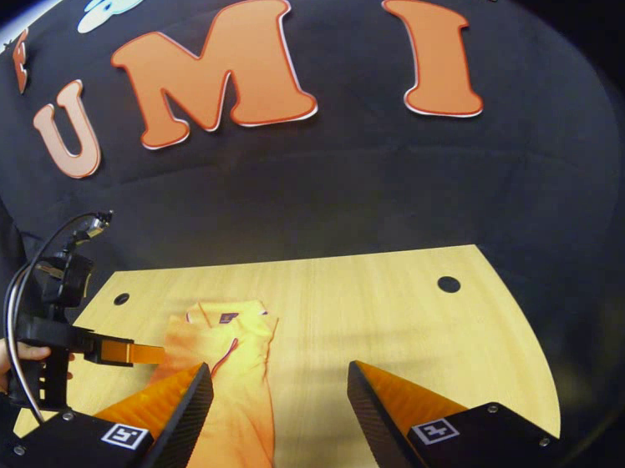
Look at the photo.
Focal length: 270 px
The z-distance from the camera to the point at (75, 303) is 194 millimeters.
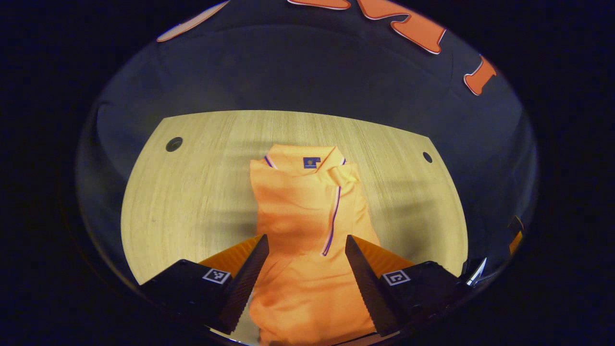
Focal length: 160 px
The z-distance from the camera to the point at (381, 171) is 379 millimeters.
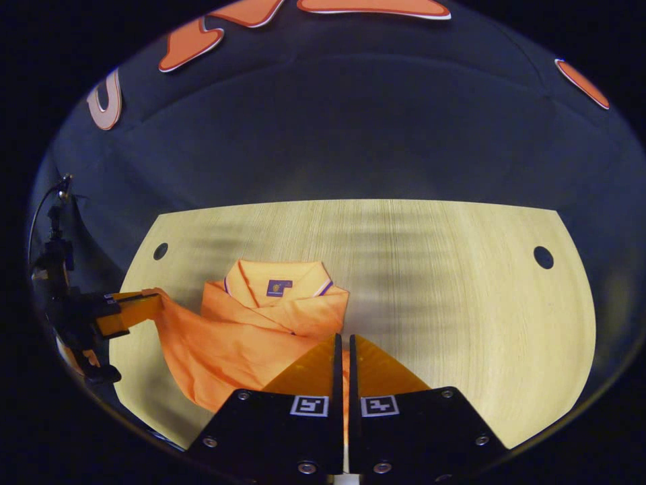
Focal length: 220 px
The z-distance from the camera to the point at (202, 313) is 311 millimeters.
